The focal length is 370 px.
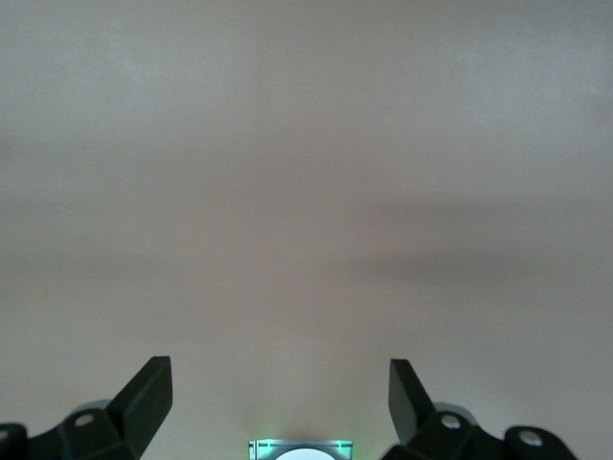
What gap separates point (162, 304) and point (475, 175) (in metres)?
0.536

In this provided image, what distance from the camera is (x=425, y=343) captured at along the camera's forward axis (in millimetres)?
640

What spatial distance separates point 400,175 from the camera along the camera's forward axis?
0.559 metres

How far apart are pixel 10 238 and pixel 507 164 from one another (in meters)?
0.771

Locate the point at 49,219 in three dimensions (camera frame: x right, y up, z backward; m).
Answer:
(-0.397, 0.018, -0.561)

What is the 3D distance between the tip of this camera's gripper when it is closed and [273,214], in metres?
0.416

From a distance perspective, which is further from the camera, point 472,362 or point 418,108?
point 472,362

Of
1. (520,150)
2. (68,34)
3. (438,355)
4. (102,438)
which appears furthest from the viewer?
(438,355)

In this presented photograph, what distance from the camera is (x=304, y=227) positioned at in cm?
57.6

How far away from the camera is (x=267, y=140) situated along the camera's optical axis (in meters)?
0.538

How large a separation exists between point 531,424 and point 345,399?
35.9 centimetres

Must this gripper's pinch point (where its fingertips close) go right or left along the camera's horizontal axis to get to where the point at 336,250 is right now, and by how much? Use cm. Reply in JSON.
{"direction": "right", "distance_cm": 5.5}

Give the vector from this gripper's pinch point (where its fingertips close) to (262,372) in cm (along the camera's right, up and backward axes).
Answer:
(-7.0, -18.7, -48.4)

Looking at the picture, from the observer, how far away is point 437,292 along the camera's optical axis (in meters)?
0.614

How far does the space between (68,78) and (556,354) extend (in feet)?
2.936

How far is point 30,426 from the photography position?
0.661 metres

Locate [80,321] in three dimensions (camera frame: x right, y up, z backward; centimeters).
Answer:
(-37.9, -14.9, -61.0)

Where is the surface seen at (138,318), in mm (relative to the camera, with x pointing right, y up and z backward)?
(-283, -145, -612)

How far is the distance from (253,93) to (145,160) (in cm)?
18.7

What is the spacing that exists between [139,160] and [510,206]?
1.865 feet

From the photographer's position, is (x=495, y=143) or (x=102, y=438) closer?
(x=102, y=438)

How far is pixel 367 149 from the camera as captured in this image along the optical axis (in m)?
0.547

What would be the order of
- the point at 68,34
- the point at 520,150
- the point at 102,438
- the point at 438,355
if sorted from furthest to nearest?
1. the point at 438,355
2. the point at 520,150
3. the point at 68,34
4. the point at 102,438

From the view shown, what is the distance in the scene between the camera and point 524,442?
9.4 centimetres

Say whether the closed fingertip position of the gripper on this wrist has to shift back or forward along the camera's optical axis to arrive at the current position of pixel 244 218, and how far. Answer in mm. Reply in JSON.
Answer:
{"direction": "forward", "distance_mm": 406}

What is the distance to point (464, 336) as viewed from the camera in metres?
0.638

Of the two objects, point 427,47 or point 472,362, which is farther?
point 472,362
